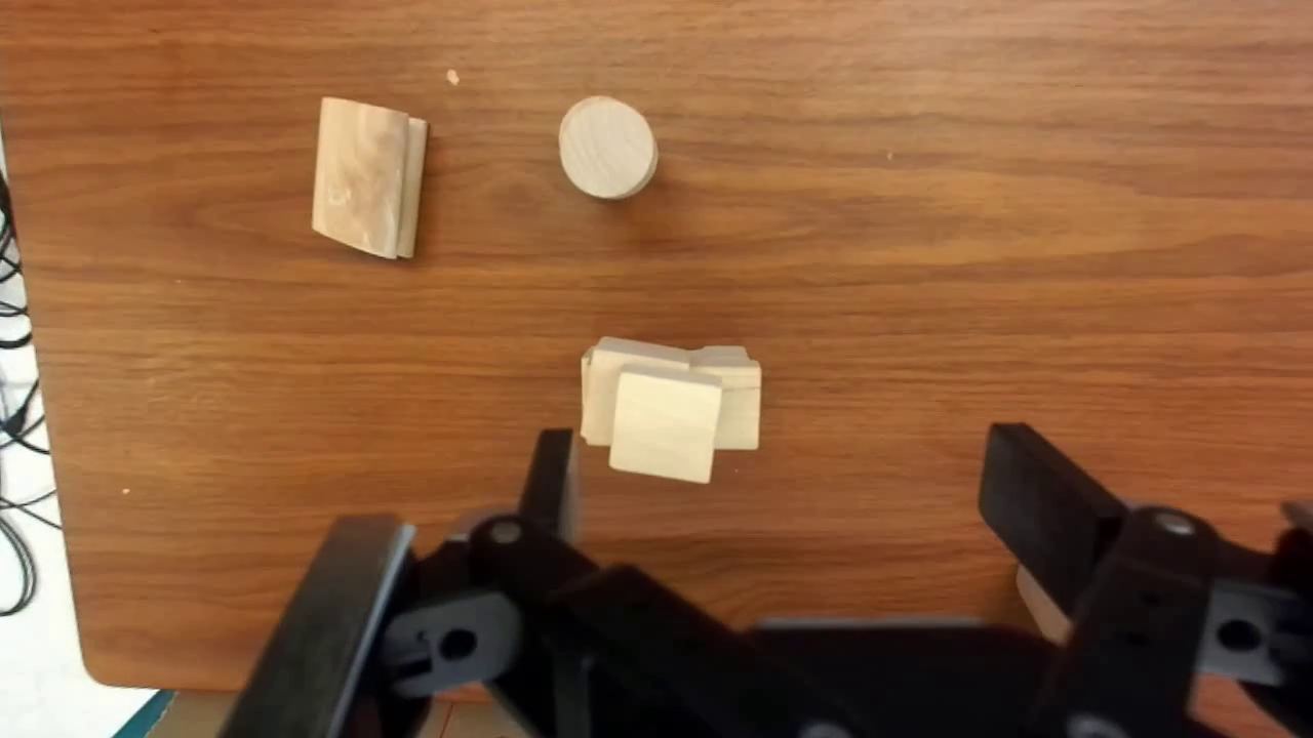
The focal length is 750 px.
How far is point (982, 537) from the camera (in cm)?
31.3
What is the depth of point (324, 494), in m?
0.33
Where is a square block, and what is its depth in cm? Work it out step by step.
Location: (668, 398)
Edge pixels: (657, 474), (672, 369)
Apparent span = sqrt((672 - 657)^2 + (474 - 369)^2) = 106 px
True span: about 3.4 cm
Distance = focal length * true span / apparent span = 750 * 3.4 / 106 = 24.1 cm
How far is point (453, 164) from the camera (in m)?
0.30
